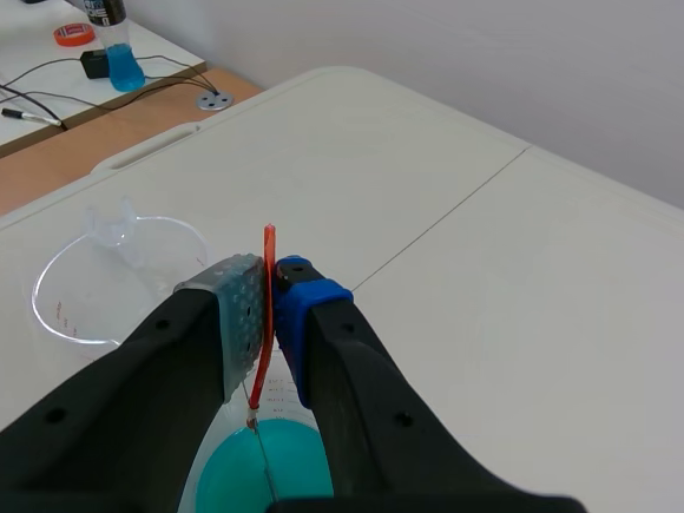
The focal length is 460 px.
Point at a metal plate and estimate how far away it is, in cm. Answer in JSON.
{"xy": [208, 102], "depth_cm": 93.6}
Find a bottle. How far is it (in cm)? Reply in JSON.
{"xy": [103, 1], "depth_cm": 82.3}
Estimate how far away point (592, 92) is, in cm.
53.0
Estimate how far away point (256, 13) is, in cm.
85.7
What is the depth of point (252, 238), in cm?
38.9
